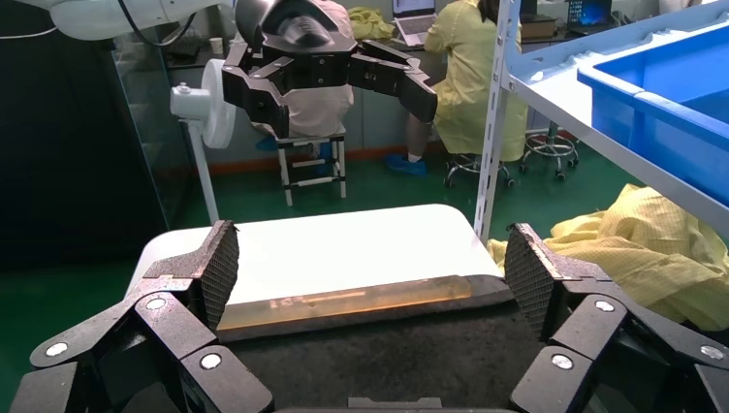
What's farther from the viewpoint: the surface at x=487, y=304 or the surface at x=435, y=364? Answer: That's the surface at x=487, y=304.
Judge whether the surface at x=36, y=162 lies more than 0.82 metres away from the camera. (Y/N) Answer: Y.
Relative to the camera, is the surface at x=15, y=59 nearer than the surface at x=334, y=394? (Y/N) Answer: N.
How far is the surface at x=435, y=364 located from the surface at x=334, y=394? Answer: That's roughly 0.12 metres.
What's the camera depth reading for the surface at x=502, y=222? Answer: I'd say 2.28 metres.
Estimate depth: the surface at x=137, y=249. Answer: Somewhere near 1.94 metres.
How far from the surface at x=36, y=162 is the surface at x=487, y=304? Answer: The distance is about 1.84 metres.
